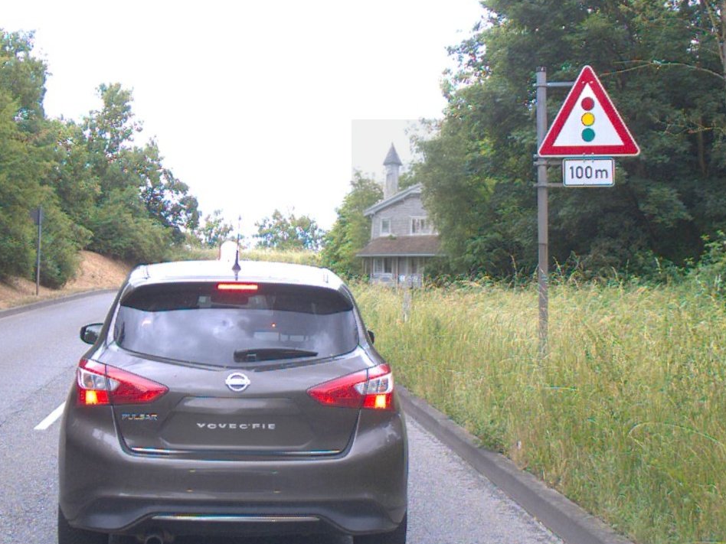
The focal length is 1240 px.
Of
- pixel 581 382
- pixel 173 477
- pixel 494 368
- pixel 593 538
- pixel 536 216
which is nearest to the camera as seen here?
pixel 173 477

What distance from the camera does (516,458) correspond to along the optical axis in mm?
9182

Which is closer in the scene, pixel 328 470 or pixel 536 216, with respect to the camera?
pixel 328 470

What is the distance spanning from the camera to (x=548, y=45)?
101 ft

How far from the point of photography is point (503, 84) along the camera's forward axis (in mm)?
32836

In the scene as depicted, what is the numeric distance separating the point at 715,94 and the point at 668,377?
24.1 m

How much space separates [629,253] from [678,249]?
256cm

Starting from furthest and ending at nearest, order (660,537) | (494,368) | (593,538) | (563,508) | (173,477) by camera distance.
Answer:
(494,368), (563,508), (593,538), (660,537), (173,477)

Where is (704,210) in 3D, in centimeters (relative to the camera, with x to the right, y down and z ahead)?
(845, -145, 3139)

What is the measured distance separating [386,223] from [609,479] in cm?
1520

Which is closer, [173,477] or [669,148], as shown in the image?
[173,477]

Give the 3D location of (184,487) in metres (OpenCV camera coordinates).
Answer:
(-0.82, 0.95, 5.65)

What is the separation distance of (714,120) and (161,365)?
26711 millimetres

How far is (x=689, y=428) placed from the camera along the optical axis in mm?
6595

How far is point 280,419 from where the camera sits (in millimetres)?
5813

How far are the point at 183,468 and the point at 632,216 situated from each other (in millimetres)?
31314

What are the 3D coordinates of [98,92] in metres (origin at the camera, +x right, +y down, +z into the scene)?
(-16.72, -10.85, 77.11)

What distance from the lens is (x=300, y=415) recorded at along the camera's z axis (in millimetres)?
5805

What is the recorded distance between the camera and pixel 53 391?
47.0 feet

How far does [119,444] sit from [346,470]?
1.07 metres

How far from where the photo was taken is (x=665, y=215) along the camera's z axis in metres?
29.3

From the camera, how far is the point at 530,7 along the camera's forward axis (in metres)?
30.3

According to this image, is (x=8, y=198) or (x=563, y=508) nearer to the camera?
(x=563, y=508)
